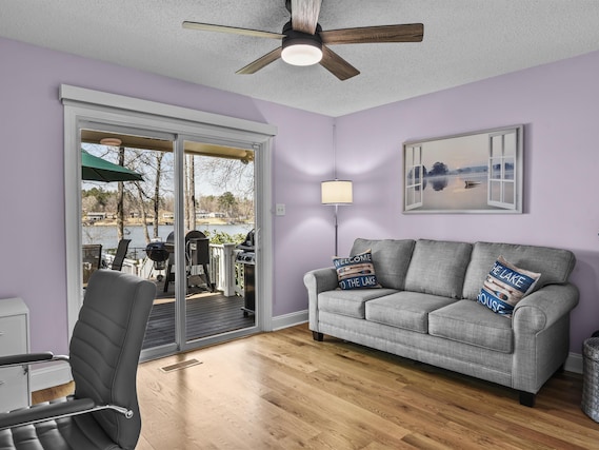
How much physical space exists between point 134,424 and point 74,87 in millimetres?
2585

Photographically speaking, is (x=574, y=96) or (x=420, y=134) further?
(x=420, y=134)

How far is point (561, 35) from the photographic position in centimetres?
285

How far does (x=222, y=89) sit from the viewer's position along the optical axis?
154 inches

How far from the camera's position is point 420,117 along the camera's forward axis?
425 centimetres

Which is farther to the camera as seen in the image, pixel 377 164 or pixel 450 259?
pixel 377 164

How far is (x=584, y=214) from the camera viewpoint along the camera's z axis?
3.23m

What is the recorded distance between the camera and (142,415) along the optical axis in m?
2.49

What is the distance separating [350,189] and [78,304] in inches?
115

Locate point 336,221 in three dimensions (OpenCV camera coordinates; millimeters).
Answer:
(467, -40, 5116)

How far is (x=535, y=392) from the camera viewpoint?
2632 millimetres

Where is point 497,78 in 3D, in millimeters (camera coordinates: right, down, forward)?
(1785, -1322, 3677)

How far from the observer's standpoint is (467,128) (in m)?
3.90

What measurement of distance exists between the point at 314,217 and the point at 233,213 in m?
1.13

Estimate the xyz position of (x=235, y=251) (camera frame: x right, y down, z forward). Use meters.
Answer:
(-0.70, 0.29, 4.32)

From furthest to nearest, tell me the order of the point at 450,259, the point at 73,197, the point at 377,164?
the point at 377,164, the point at 450,259, the point at 73,197

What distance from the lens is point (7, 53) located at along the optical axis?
2.76 m

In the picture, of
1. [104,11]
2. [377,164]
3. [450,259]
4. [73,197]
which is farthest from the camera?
[377,164]

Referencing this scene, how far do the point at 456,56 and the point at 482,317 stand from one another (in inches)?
79.0

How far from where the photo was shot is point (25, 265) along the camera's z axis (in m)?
2.85

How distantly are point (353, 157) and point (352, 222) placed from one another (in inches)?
31.3

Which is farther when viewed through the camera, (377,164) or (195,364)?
(377,164)

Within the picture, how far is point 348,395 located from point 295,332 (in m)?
1.60
